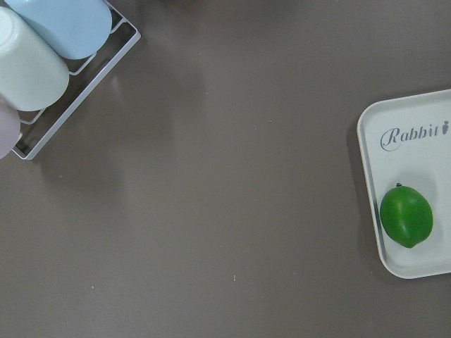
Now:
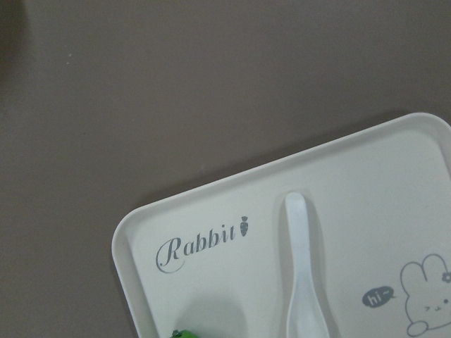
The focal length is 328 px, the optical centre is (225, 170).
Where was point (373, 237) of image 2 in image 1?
out of view
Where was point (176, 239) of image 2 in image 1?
[396, 128]
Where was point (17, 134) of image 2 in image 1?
[297, 43]
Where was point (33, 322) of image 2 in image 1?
[289, 170]
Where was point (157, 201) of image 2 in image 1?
[391, 99]
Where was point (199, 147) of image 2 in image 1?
[421, 69]
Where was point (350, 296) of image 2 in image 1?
out of view
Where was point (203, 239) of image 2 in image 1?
[415, 131]
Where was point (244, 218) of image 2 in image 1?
[446, 122]
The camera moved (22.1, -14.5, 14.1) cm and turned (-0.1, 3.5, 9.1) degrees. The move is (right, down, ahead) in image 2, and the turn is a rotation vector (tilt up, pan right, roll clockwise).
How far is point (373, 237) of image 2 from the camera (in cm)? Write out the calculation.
Match in image 1: out of view, so can't triangulate
Estimated depth ≈ 28.5 cm
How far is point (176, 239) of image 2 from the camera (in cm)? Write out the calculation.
Match in image 1: (396, 128)
Lens distortion: small
Without the rotation = (396, 128) rotated by (0.1, -3.5, -9.1) degrees = (363, 104)
Parallax in x = 363 − 176 = 187 px
Pixels from centre = 363 − 225 = 138 px
Depth = (focal length × move right − pixels from centre × move ahead) / parallax = (328 × 22.1 − 138 × 14.1) / 187 = (7248.8 − 1945.8) / 187 = 5303 / 187 = 28.4 cm
